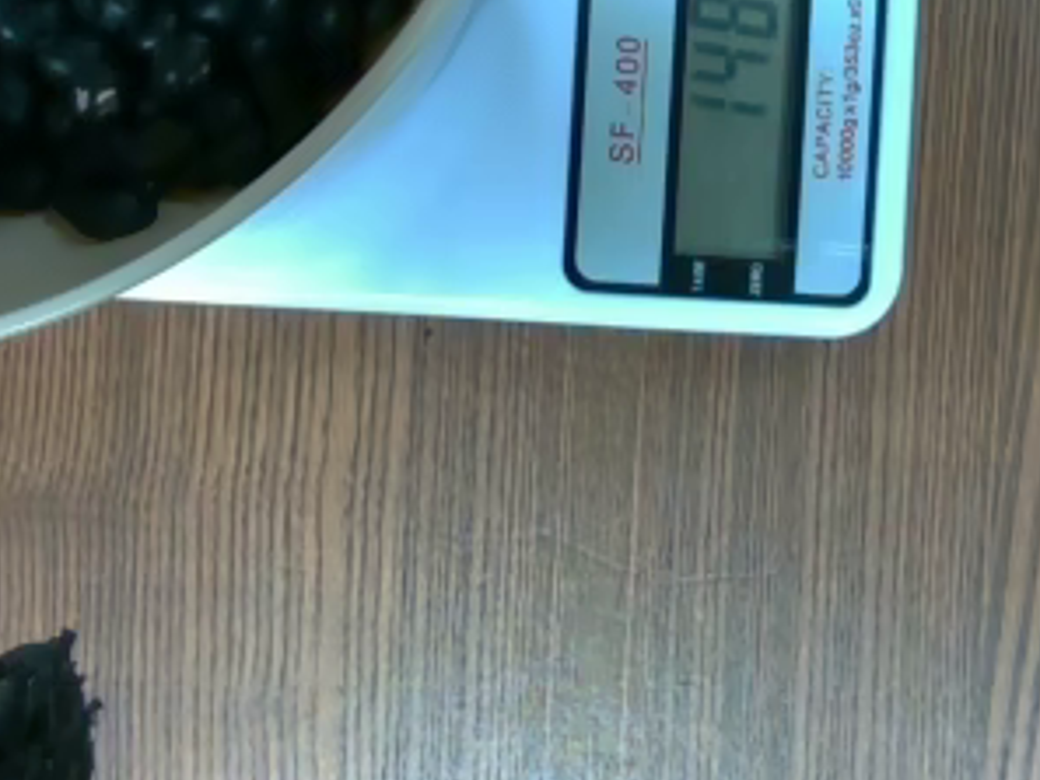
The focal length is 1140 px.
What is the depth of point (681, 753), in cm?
22.3
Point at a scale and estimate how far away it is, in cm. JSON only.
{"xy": [635, 173], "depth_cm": 19.9}
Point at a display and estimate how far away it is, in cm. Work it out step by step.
Pixel: (730, 208)
Edge pixels: (680, 110), (785, 115)
Size in the image = sqrt((785 - 680)^2 + (115 - 110)^2) = 105 px
Real size ≈ 1.9 cm
Depth = focal length * real size / size in the image = 1140 * 1.9 / 105 = 20.6 cm
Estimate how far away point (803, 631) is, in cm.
22.3
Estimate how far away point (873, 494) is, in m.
0.223
